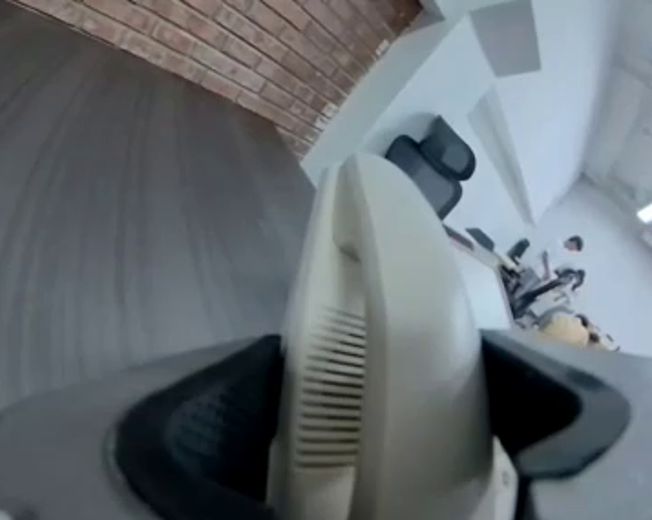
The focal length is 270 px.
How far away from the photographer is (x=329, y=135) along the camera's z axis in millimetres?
1021

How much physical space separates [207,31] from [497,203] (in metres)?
3.18

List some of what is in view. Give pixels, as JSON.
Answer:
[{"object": "handset", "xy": [371, 413]}]

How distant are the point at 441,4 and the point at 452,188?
0.81m

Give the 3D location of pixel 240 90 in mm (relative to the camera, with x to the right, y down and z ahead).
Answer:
(-298, -537, 780)

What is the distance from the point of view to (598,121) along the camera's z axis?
2242mm

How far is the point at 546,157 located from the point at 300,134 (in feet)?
8.47

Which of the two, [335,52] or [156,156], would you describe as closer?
[156,156]

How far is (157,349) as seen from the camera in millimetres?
239

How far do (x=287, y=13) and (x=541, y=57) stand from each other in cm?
99.7

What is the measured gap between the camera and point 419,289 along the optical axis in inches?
3.04

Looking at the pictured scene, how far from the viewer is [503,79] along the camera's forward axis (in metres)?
1.00

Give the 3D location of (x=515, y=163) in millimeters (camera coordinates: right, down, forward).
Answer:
(1606, -777, 1883)

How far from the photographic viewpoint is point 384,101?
2.785 ft

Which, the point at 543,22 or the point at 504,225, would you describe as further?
the point at 504,225

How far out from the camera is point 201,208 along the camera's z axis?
40.2 cm

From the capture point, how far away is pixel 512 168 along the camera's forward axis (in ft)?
6.84

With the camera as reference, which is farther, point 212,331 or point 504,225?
point 504,225
